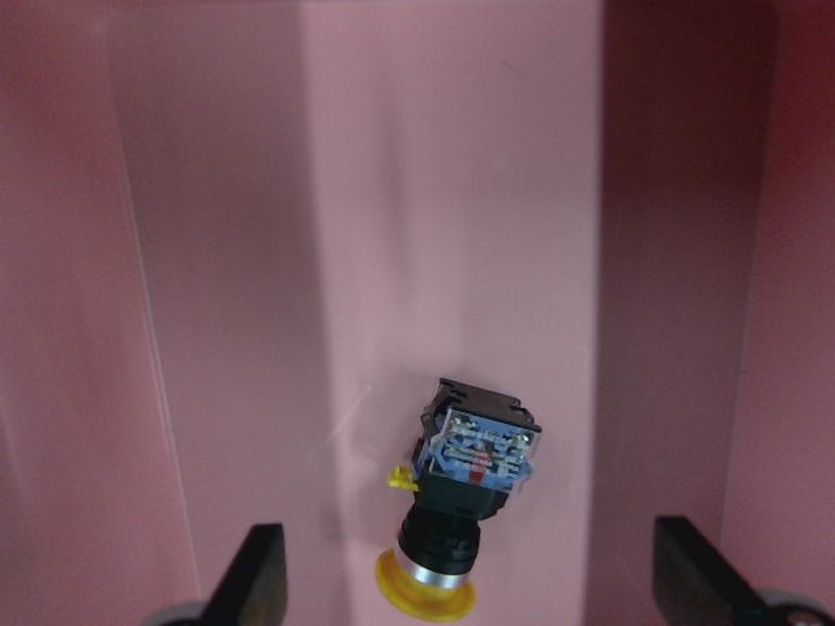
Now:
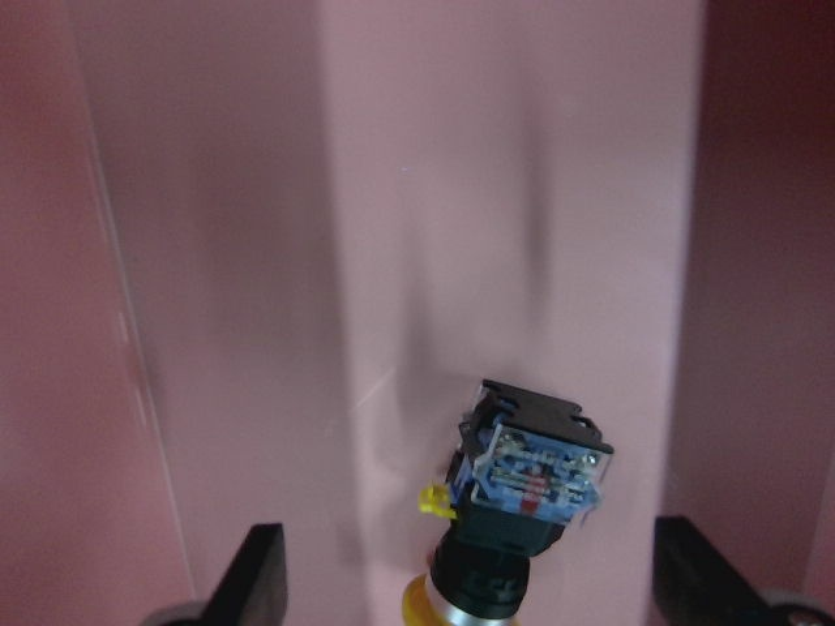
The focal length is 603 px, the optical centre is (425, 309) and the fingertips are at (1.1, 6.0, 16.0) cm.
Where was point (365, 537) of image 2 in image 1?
[344, 516]
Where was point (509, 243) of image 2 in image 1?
[457, 266]
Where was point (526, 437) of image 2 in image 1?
[471, 419]
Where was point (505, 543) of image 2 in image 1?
[457, 508]
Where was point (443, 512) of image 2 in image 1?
[408, 486]
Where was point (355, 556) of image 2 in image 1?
[335, 532]
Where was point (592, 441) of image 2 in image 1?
[526, 423]
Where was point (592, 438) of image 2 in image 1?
[526, 421]
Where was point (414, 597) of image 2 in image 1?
[385, 563]
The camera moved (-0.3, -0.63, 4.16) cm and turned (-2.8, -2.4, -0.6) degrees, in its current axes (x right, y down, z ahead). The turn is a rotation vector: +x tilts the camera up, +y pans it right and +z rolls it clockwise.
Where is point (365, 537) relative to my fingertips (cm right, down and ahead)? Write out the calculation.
Match in image 1: (344, 516)
Lens distortion: small
Corrected for the turn = (344, 516) rotated by (2.8, 2.4, 0.6) degrees = (369, 482)
Parallax in y = 482 - 537 = -55 px
Pixels from centre = 482 - 309 = 173 px
Depth = (focal length * move down - pixels from centre * move ahead) / parallax = (603 * (-0.63) - 173 * 4.16) / (-55) = (-379.89 - 719.68) / (-55) = -1099.57 / (-55) = 20.0 cm
Right of the camera = (x - centre x) * depth / focal length = (365 - 425) * 20.0 / 603 = -2.0 cm
Down from the camera = (y - centre y) * depth / focal length = (537 - 309) * 20.0 / 603 = 7.6 cm
Offset = (right, down, depth) - fingertips = (-2.0, 7.6, 20.0) - (1.1, 6.0, 16.0) = (-3.1, 1.6, 4.0) cm
Between the fingers? no
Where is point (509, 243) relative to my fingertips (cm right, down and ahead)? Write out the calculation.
Match in image 1: (457, 266)
Lens distortion: small
Corrected for the turn = (457, 266) rotated by (2.8, 2.4, 0.6) degrees = (483, 237)
Parallax in x = 483 - 509 = -26 px
Pixels from centre = 483 - 425 = 58 px
Depth = (focal length * move right - pixels from centre * move ahead) / parallax = (603 * (-0.3) - 58 * 4.16) / (-26) = (-180.9 - 241.28) / (-26) = -422.18 / (-26) = 16.2 cm
Right of the camera = (x - centre x) * depth / focal length = (509 - 425) * 16.2 / 603 = 2.3 cm
Down from the camera = (y - centre y) * depth / focal length = (243 - 309) * 16.2 / 603 = -1.8 cm
Offset = (right, down, depth) - fingertips = (2.3, -1.8, 16.2) - (1.1, 6.0, 16.0) = (1.2, -7.8, 0.2) cm
Between the fingers? no
